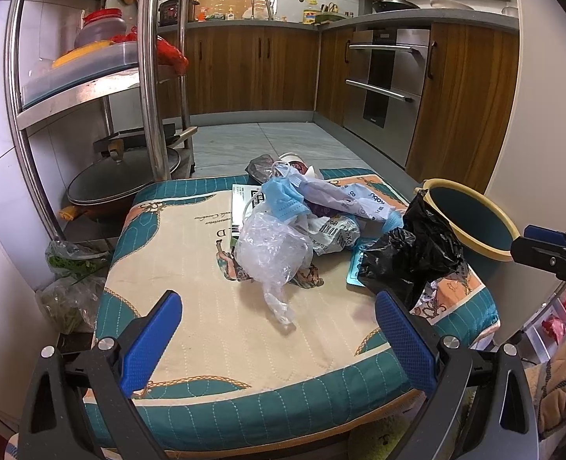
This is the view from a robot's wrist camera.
estimated depth of the spot at (389, 278) - 21.5 cm
sensor-to-spot at (268, 299) distance - 22.7 cm
farthest of the spot at (171, 299) and the spot at (135, 340) - the spot at (171, 299)
camera depth of the spot at (243, 82) - 143.7 cm
range to the spot at (142, 237) - 30.8 cm
measured distance the spot at (268, 299) to the spot at (161, 224) - 21.3 cm
the spot at (161, 224) depth value - 33.2 cm
